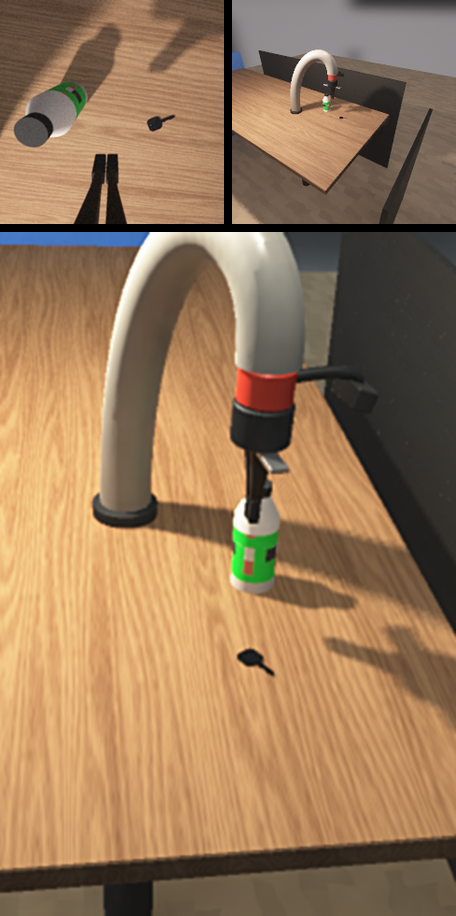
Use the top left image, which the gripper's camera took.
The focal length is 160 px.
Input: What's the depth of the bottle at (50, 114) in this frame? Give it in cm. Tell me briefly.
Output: The depth of the bottle at (50, 114) is 15.7cm.
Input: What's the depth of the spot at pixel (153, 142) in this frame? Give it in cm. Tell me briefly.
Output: The depth of the spot at pixel (153, 142) is 29.8cm.
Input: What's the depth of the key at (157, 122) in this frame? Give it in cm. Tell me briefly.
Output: The depth of the key at (157, 122) is 28.1cm.
